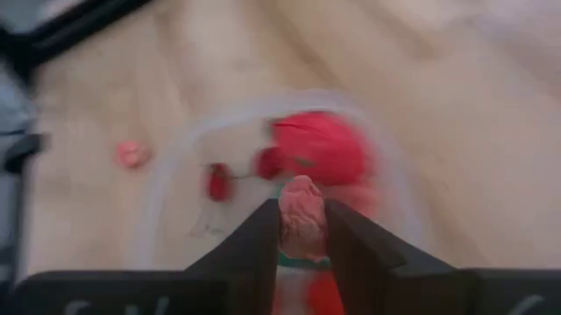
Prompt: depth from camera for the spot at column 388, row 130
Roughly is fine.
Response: roughly 218 millimeters

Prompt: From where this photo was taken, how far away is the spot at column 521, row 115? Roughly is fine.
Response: roughly 196 millimeters

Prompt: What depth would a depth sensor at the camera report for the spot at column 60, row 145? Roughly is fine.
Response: roughly 323 millimeters

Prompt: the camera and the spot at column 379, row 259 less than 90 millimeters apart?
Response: yes

